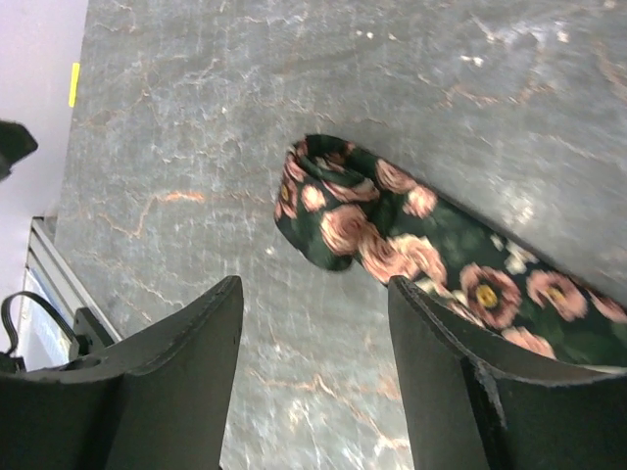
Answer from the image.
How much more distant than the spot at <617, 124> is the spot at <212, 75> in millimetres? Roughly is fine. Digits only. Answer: 159
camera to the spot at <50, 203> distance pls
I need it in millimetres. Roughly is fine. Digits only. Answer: 587
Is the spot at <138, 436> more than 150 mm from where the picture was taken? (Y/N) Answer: N
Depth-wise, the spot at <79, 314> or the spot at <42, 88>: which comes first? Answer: spot at <79, 314>
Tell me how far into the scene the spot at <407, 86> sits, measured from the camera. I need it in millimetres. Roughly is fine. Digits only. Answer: 197
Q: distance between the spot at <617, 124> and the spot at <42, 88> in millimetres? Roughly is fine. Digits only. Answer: 602
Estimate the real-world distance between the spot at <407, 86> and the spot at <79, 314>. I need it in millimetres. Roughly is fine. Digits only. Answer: 407
